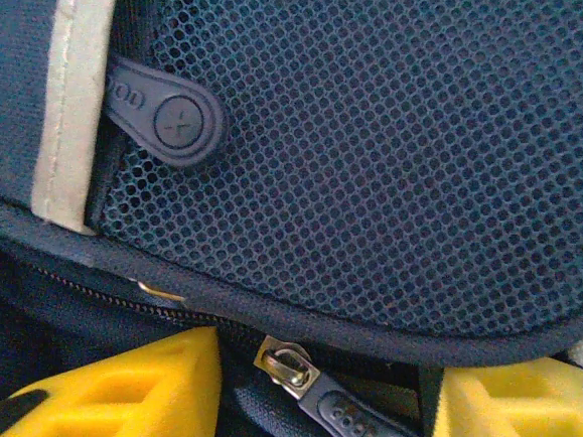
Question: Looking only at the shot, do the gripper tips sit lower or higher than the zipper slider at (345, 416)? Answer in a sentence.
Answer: In the shot, the gripper tips appear higher than the zipper slider at (345, 416).

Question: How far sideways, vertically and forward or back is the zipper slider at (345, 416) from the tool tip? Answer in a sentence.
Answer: Using the gripper's own axes, the move from the fingertips to the zipper slider at (345, 416) is 0.5 cm right, 0.5 cm down and 1.5 cm back.

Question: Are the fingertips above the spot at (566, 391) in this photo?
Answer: Yes.

